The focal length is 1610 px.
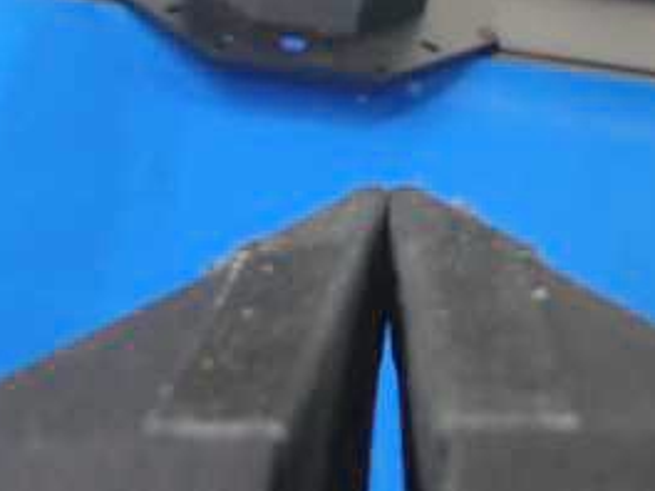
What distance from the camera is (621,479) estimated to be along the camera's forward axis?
7.9 cm

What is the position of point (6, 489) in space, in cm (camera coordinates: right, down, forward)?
(-1.5, 1.2, 7.9)

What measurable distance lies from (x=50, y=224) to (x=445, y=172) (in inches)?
7.24

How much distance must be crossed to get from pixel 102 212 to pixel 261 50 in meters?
0.150

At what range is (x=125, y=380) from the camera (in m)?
0.093

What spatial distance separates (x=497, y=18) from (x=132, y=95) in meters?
0.235

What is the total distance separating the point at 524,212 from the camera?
0.712 meters

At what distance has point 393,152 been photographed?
738 millimetres

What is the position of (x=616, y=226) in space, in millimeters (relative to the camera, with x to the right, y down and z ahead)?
(129, -8, 714)

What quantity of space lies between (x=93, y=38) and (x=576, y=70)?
25.1 centimetres

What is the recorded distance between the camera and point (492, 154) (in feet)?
2.460

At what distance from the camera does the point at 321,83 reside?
77.8 centimetres

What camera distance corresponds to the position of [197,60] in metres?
0.780

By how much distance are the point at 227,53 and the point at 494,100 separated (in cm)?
13.5

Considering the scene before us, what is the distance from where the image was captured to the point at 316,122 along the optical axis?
749 mm

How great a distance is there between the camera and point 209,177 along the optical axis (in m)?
0.696

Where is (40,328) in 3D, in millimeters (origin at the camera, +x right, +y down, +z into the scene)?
(-104, 30, 595)
